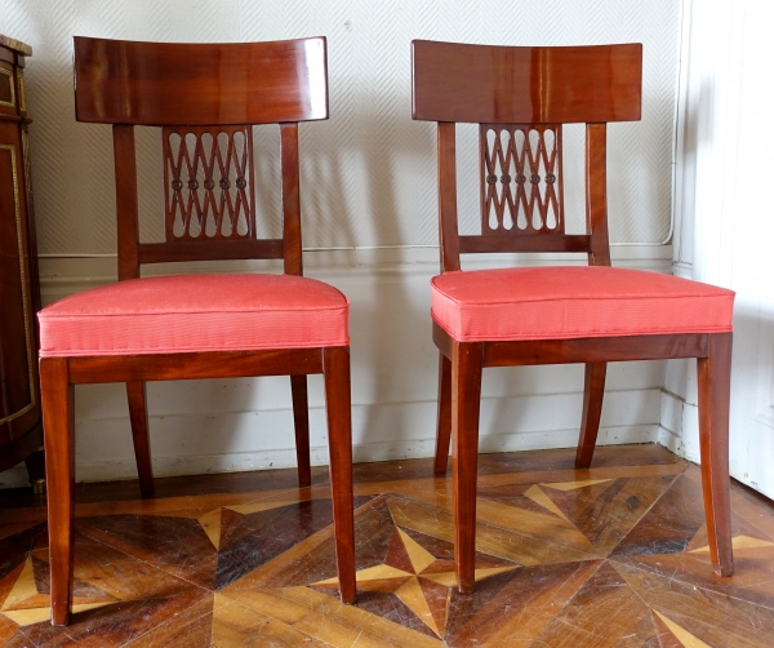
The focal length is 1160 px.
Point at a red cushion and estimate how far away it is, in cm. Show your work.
Pixel: (195, 315)
Opposite edges: (40, 323), (347, 307)
Span in pixels = √((347 - 40)² + (323 - 307)²) = 307 px
Physical span ≈ 43.8 cm
Distance = focal length × physical span / span in pixels = 1160 × 43.8 / 307 = 165.5 cm
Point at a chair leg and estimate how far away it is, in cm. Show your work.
Pixel: (58, 479)
Opposite edges: (56, 358), (63, 624)
Span in pixels = √((63 - 56)² + (624 - 358)²) = 266 px
Physical span ≈ 38.2 cm
Distance = focal length × physical span / span in pixels = 1160 × 38.2 / 266 = 166.6 cm
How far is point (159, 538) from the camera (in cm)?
197.6
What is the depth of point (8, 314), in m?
1.96
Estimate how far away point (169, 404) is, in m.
2.28
